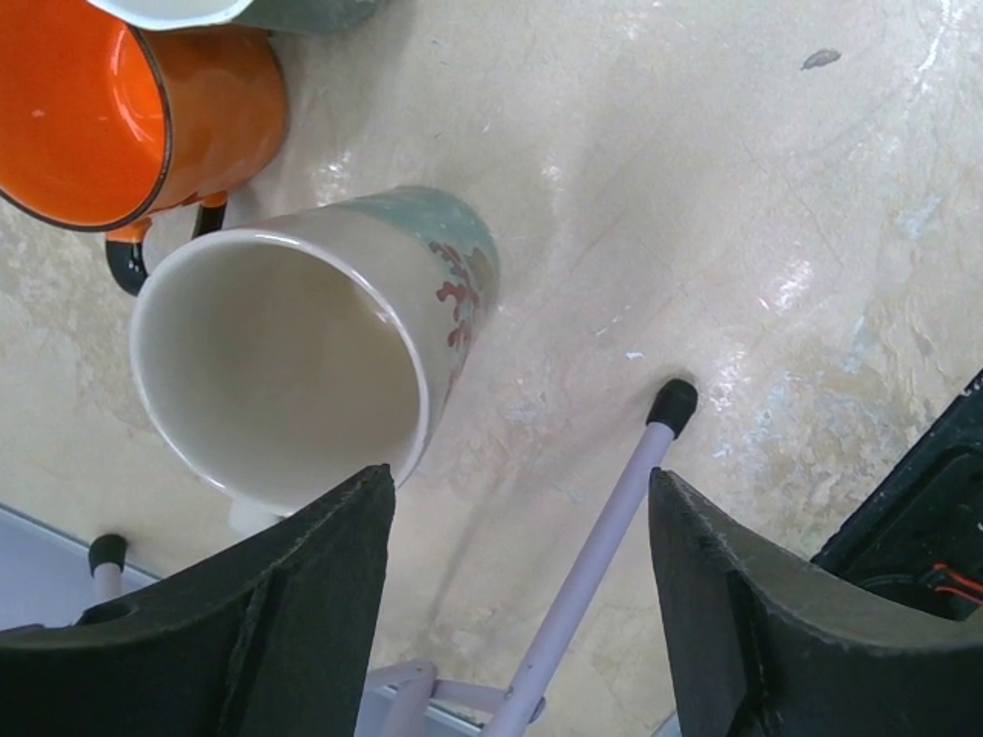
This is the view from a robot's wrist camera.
If my eyes are on the orange mug at (63,92) and I'm where the camera is, should I glance left or right to spot the cream mug at (286,369)? Format: JSON
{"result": "right"}

If the cream mug at (286,369) and the orange mug at (63,92) traded places, would the cream mug at (286,369) then be on the left or right of the orange mug at (63,92) in the photo? Format: JSON
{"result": "left"}

